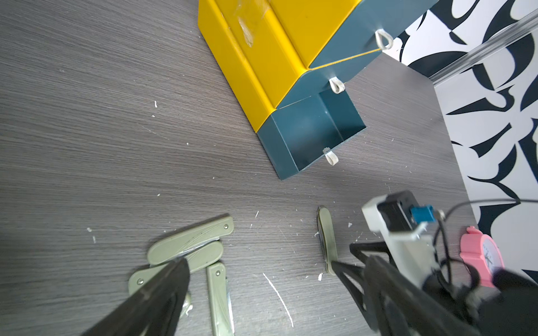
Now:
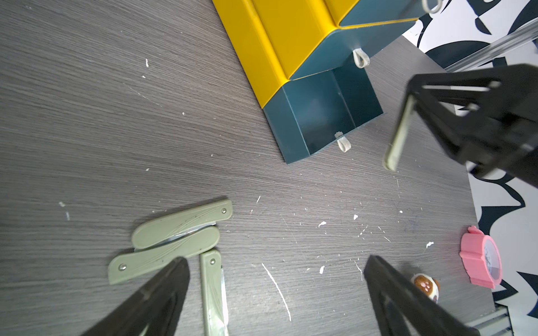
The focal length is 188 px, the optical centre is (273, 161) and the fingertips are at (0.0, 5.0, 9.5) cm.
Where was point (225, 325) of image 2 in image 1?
[232, 333]
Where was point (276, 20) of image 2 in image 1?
[261, 63]
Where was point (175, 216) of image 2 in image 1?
[183, 233]
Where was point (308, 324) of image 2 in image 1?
[310, 330]
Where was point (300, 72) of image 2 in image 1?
[284, 102]
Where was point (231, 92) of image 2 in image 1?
[228, 121]
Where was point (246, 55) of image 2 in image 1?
[239, 89]
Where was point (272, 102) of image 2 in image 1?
[263, 128]
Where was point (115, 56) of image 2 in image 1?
[130, 101]
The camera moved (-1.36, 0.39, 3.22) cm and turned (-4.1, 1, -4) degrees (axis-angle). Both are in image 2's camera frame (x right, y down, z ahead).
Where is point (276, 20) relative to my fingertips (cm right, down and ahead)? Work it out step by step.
Same point in image 1: (261, 63)
Lens distortion: small
Corrected for the turn = (261, 63) rotated by (4.1, -1, 4) degrees = (265, 44)
Shift in y = 44 - 20 = 24 px
Pixels from centre = 44 - 161 = -117 px
Depth = (focal length · move down - pixels from centre · move ahead) / shift = (188 · 0.39 - (-117) · 3.22) / 24 = (73.32 - (-376.74)) / 24 = 450.06 / 24 = 18.8 cm
Right of the camera ≈ 0.2 cm
Down from the camera ≈ -13.2 cm
From the fingertips = (right, down, depth) - fingertips = (0.2, -13.2, 18.8) - (0.0, 5.0, 9.5) = (0.2, -18.2, 9.3) cm
Between the fingers? no
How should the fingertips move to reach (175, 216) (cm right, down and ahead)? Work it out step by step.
Same point in image 1: (183, 233)
Lens distortion: small
Corrected for the turn = (183, 233) rotated by (4.1, -1, 4) degrees = (177, 212)
Shift in y = 212 - 216 = -4 px, too small to triangulate
Depth by eye ≈ 19.9 cm
Right of the camera ≈ -10.4 cm
Down from the camera ≈ 5.4 cm
From the fingertips = (right, down, depth) - fingertips = (-10.4, 5.4, 19.9) - (0.0, 5.0, 9.5) = (-10.4, 0.4, 10.4) cm
Between the fingers? no
